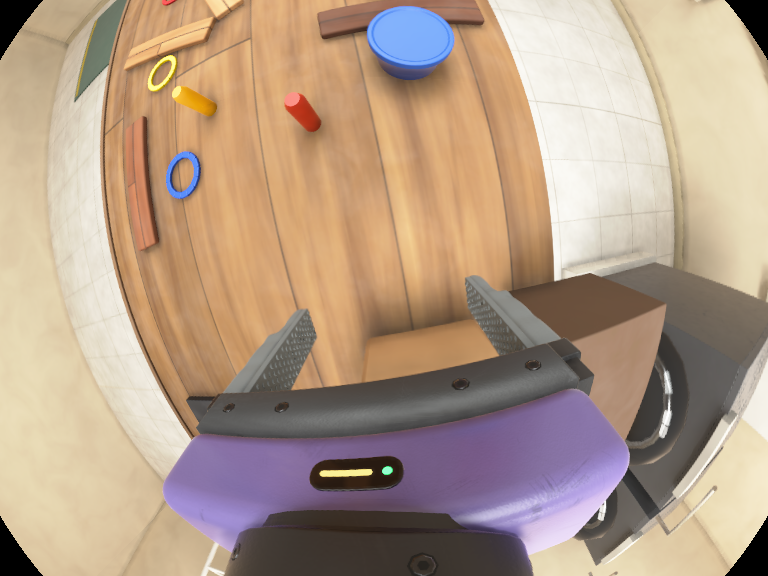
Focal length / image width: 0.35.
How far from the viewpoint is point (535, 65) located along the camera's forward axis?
85.3 cm

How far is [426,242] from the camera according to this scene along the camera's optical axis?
0.311 metres

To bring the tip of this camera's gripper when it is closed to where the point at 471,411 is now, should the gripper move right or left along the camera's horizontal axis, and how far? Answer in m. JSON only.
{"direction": "right", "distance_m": 0.017}

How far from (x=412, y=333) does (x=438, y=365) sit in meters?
0.080

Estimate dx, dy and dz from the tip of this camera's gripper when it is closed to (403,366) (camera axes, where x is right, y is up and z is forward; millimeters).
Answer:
(16, -60, 64)

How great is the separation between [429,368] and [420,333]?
0.076 meters

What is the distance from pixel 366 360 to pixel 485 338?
0.418 ft

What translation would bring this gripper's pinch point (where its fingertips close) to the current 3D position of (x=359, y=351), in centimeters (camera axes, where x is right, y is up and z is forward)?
(-3.5, -6.9, 16.3)

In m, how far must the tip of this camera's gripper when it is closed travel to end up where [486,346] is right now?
0.126

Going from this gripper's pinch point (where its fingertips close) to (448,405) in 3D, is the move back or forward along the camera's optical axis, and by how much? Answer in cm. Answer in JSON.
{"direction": "back", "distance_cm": 12.7}

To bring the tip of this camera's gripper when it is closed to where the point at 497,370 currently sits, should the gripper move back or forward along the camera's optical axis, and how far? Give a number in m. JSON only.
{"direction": "back", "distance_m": 0.120}

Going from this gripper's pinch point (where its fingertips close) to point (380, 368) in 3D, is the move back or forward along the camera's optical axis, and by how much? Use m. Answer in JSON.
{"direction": "forward", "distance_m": 0.068}

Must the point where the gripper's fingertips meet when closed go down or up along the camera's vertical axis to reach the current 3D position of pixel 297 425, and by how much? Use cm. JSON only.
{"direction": "down", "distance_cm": 2.1}

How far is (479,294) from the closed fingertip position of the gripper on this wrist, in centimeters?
6.6

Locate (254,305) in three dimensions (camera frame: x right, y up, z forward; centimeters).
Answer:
(-17.4, -2.3, 33.2)

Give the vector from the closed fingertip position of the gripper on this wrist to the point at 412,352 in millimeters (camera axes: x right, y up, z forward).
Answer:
(27, -52, 86)

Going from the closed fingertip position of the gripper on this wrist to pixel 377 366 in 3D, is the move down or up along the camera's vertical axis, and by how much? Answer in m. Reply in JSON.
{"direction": "down", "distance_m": 0.063}

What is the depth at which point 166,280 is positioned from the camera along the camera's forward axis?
0.323m

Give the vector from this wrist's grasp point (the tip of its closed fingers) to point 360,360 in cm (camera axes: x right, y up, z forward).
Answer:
(-3.4, -8.3, 16.7)

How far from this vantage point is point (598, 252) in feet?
3.615
